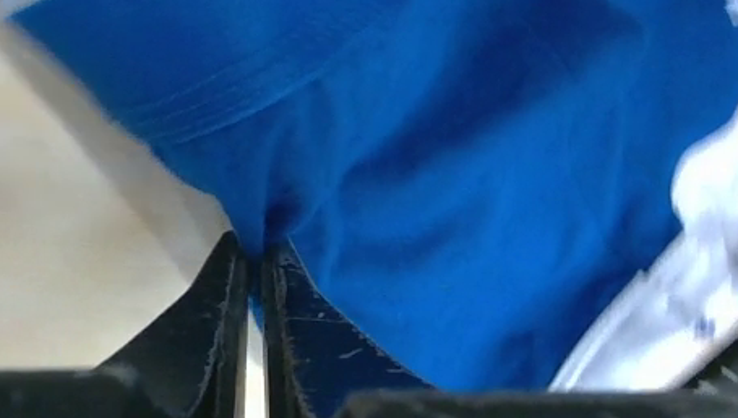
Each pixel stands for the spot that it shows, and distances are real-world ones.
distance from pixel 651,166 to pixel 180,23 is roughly 0.151 metres
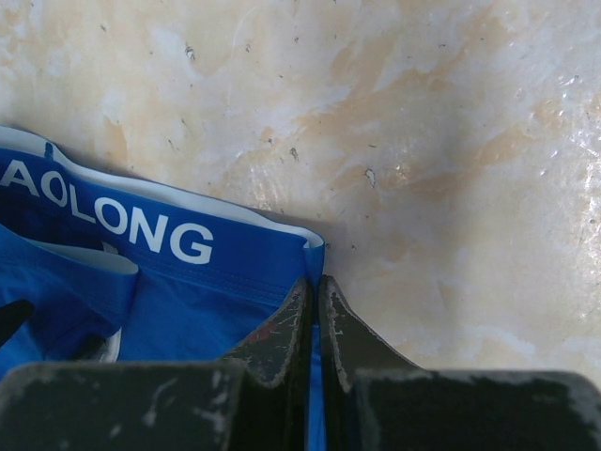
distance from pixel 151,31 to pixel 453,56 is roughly 0.116 metres
